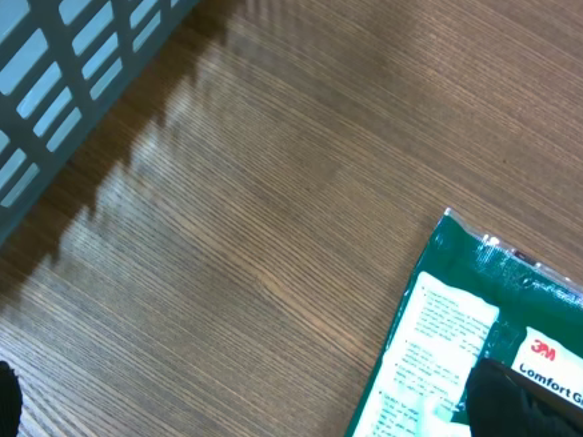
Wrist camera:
Relative to the gripper, the green package at 490,305 is on the right.
The approach depth from the fingertips to the green package at 490,305 is about 5.8 inches.
